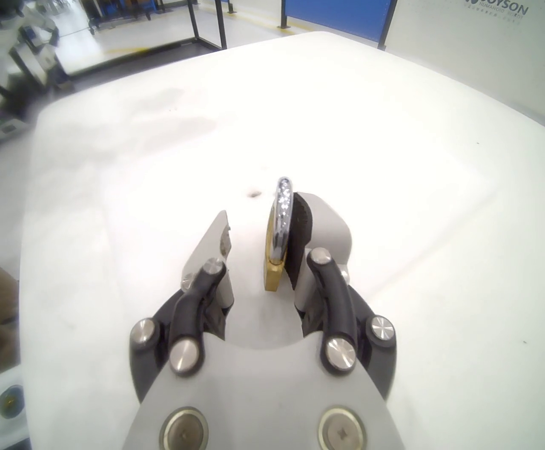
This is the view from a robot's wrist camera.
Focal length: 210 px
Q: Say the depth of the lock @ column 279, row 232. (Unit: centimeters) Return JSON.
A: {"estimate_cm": 9.1}
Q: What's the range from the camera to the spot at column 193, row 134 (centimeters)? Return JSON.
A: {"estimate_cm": 24.2}
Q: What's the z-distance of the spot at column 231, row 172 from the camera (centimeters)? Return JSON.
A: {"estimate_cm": 20.2}
